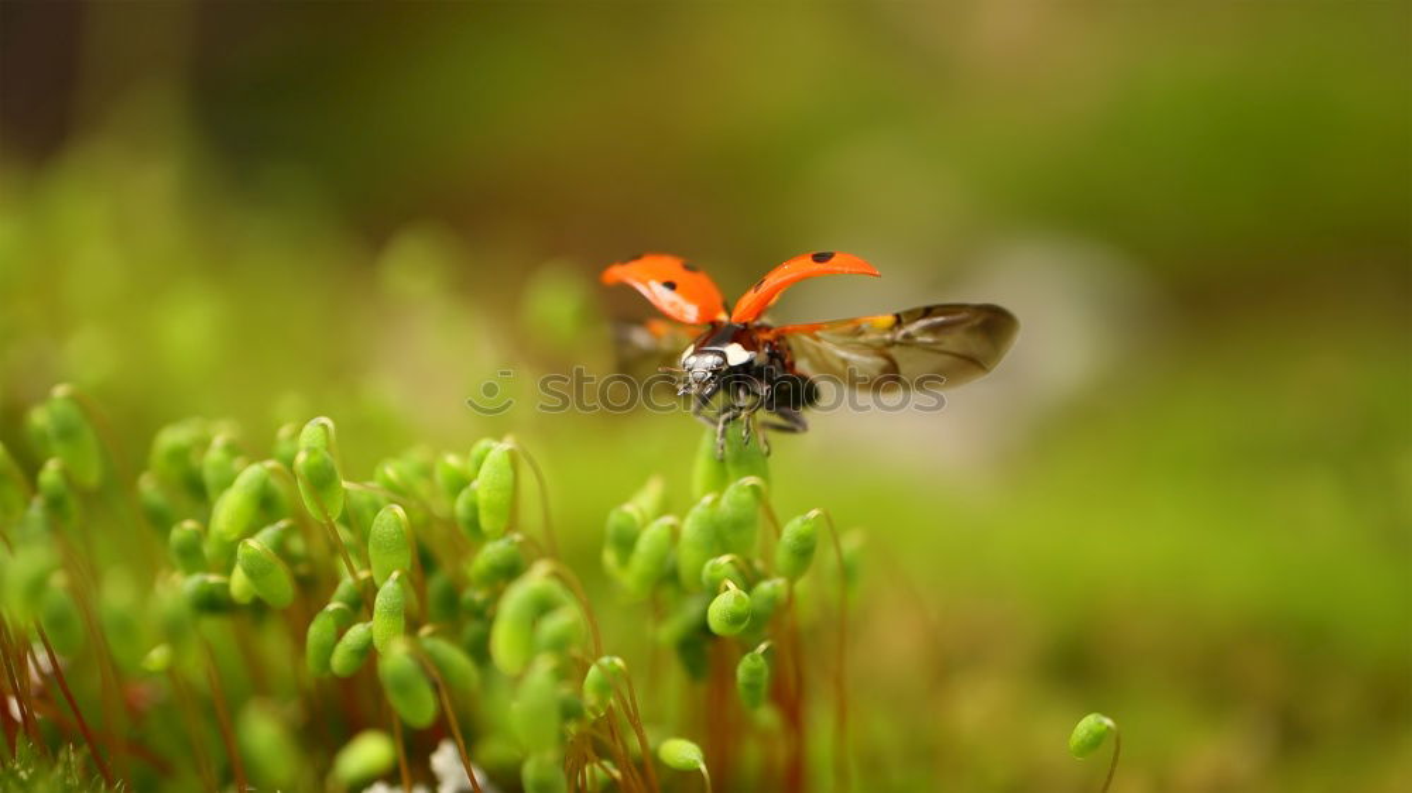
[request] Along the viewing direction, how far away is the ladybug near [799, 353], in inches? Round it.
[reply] ~3 inches.
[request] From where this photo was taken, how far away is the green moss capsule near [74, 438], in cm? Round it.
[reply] ~6 centimeters.
